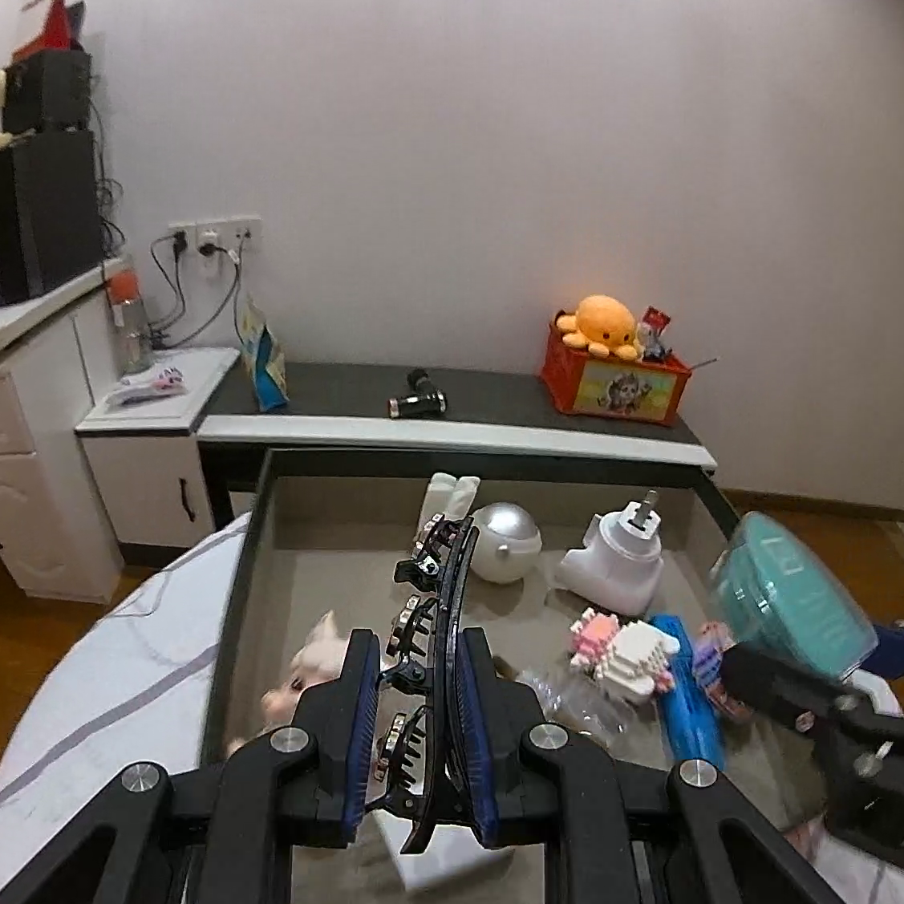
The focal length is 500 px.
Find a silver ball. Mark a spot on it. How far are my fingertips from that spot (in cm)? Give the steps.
Where the fingertips would meet: at (411, 646), depth: about 13.1 cm
Silver ball: at (504, 547), depth: about 24.7 cm
Forward = object depth - fingertip depth = 24.7 - 13.1 = 11.6 cm
Right of the fingertips: about 4.7 cm
Down from the fingertips: about -1.9 cm
Total distance = sqrt(forward^2 + right^2 + down^2) = sqrt(11.6^2 + 4.7^2 + (-1.9)^2) = 12.7 cm
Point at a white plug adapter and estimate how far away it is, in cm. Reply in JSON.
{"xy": [617, 563], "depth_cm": 24.1}
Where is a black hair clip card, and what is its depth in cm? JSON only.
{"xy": [436, 631], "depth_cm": 12.1}
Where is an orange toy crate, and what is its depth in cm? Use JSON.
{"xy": [617, 383], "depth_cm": 104.6}
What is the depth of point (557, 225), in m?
1.005
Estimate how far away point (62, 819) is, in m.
0.145
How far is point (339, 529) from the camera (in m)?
0.290
